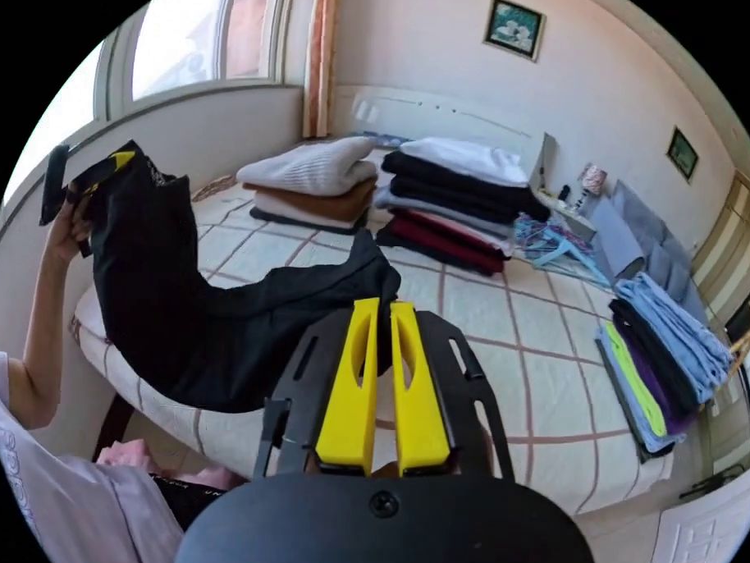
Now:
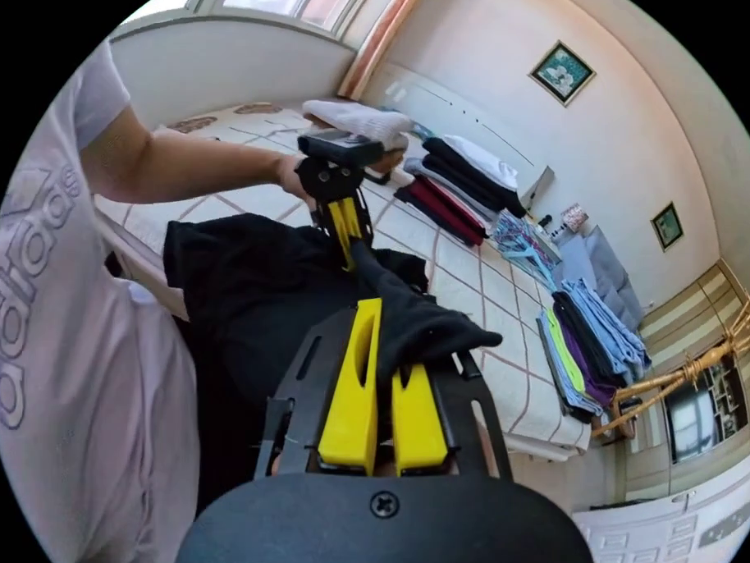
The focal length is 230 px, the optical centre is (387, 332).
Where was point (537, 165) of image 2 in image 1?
[534, 135]
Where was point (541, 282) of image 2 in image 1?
[587, 280]
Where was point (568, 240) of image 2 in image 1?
[594, 206]
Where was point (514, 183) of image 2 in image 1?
[519, 174]
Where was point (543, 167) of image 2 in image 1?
[541, 136]
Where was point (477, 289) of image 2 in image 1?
[511, 342]
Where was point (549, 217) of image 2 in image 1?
[567, 187]
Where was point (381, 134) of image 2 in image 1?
[328, 175]
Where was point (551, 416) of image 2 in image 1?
[627, 476]
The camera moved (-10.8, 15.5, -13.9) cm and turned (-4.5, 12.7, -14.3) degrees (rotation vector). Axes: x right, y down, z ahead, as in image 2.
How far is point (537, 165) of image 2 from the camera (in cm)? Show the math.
Same point in image 1: (534, 135)
Lens distortion: too large to triangulate
Depth by eye: about 149.0 cm
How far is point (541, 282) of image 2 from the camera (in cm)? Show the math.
Same point in image 1: (587, 280)
Lens distortion: too large to triangulate
Depth by eye: about 94.3 cm
